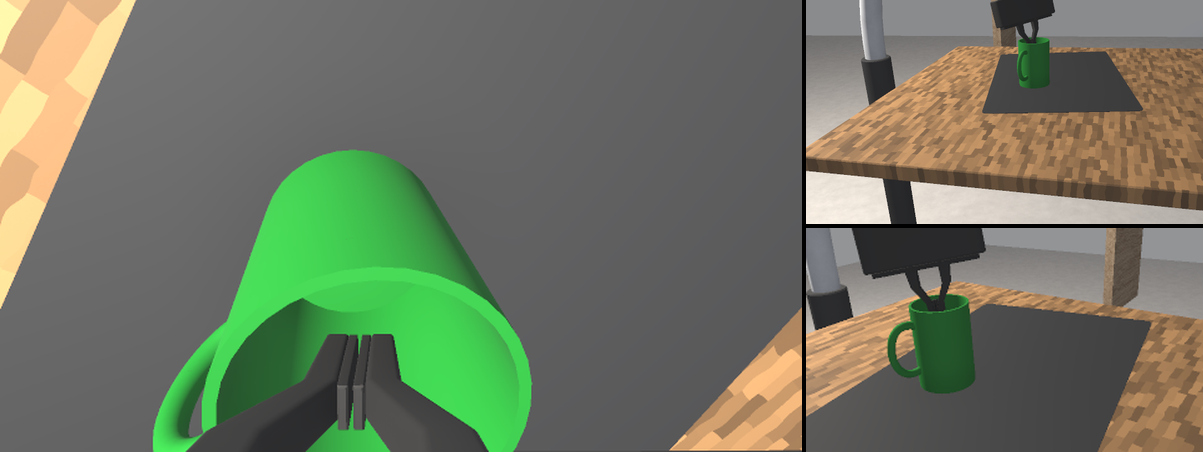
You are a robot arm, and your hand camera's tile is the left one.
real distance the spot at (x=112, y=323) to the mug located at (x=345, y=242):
15.5cm
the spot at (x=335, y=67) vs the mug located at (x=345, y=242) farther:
The spot at (x=335, y=67)
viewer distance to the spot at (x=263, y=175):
20.1cm
